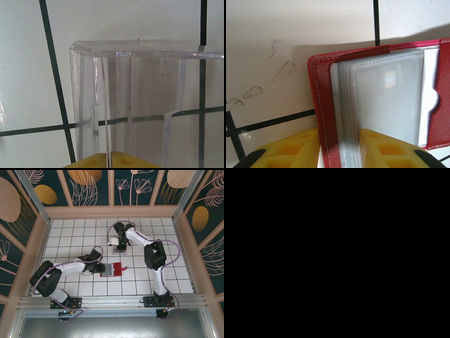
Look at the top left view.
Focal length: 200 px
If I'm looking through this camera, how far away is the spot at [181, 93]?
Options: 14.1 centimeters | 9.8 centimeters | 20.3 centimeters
14.1 centimeters

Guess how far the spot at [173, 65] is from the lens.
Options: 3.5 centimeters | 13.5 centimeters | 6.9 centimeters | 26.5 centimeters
13.5 centimeters

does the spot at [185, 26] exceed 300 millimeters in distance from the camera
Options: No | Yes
No

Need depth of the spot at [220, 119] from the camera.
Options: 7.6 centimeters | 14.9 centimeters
14.9 centimeters

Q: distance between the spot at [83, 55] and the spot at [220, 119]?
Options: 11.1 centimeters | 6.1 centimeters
11.1 centimeters

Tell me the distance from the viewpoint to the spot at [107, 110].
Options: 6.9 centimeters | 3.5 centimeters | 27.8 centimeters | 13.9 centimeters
13.9 centimeters

